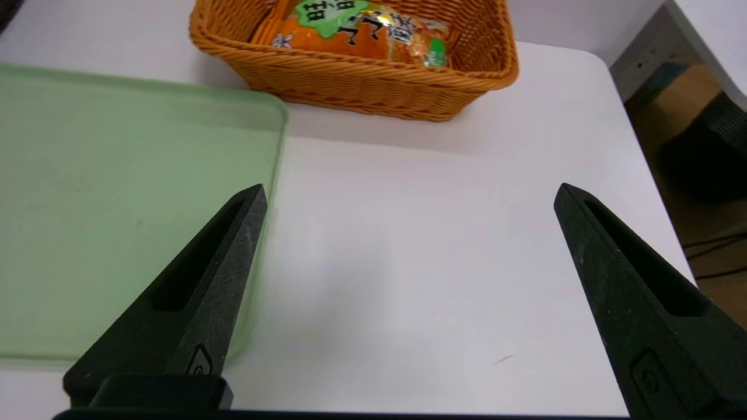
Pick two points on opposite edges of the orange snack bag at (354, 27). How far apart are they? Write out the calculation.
Physical span ≈ 16.4 cm
Opposite edges: (285, 19), (445, 39)
Span in pixels = √((445 − 285)² + (39 − 19)²) = 161 px
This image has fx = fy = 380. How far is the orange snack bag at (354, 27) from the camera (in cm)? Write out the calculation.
Depth = focal length × physical span / span in pixels = 380 × 16.4 / 161 = 38.7 cm
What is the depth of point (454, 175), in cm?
38.5
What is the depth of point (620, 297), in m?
0.085
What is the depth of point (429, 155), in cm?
39.5
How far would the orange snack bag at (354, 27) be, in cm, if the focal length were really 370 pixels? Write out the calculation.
Depth = focal length × physical span / span in pixels = 370 × 16.4 / 161 = 37.7 cm
